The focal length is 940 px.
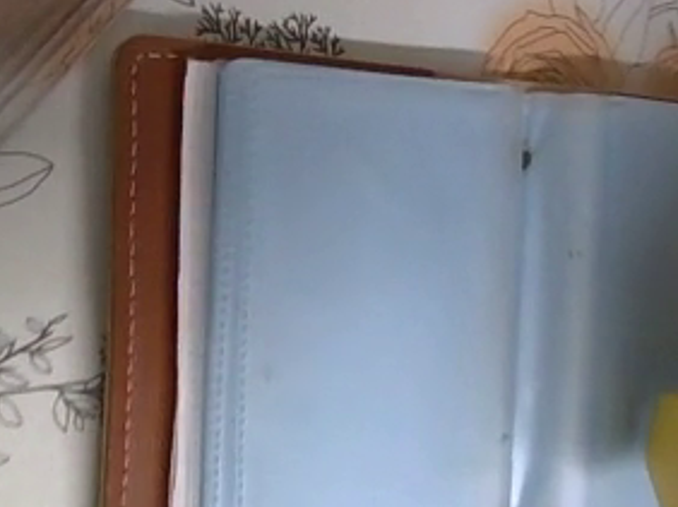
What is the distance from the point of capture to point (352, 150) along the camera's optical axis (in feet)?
0.506

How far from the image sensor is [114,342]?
14.1cm

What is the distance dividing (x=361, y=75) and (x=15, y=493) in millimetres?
85

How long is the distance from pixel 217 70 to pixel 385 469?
0.073m

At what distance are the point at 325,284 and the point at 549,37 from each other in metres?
0.075

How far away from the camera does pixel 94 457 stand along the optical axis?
0.486 feet

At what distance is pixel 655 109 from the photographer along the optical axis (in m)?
0.188

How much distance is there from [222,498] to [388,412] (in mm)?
32

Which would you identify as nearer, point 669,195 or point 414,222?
point 414,222

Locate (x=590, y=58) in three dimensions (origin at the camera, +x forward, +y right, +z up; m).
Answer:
(0.194, 0.053, 0.041)

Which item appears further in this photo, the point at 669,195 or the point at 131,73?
the point at 669,195

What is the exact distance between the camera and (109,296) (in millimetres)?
147

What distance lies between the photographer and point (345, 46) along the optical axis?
0.164 m

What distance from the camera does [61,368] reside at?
14.4 centimetres

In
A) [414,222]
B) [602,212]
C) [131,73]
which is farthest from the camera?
[602,212]

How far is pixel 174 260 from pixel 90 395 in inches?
1.01

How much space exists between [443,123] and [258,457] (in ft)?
0.212

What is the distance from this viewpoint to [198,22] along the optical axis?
0.150 metres

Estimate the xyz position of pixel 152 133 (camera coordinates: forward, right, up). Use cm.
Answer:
(13.9, -2.7, 1.8)

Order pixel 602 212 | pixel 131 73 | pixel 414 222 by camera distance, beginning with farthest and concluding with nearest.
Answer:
pixel 602 212 > pixel 414 222 > pixel 131 73

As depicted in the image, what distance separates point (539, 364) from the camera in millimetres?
178

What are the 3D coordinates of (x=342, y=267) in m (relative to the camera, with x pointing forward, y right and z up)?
(0.155, 0.001, -0.002)

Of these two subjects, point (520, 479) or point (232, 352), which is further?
point (520, 479)
